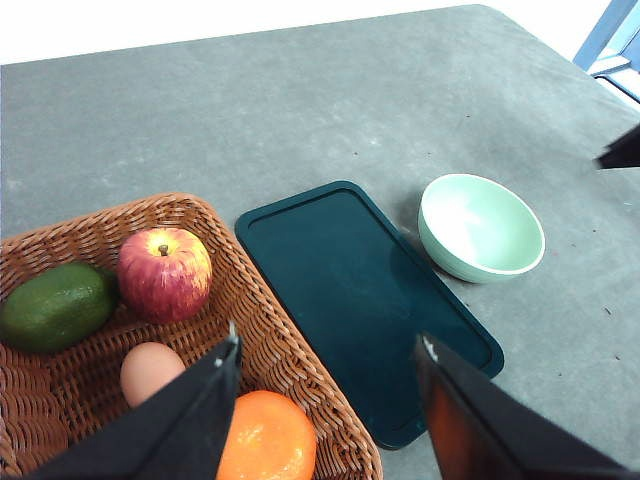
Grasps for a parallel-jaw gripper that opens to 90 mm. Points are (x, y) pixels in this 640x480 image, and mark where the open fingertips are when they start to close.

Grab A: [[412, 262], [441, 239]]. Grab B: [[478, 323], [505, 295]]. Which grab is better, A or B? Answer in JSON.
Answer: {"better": "A", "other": "finger_hits_object"}

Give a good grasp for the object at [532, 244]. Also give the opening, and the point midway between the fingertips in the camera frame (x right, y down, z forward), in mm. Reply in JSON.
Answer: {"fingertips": [[500, 238], [548, 262]], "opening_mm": 58, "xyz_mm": [222, 13, 528]}

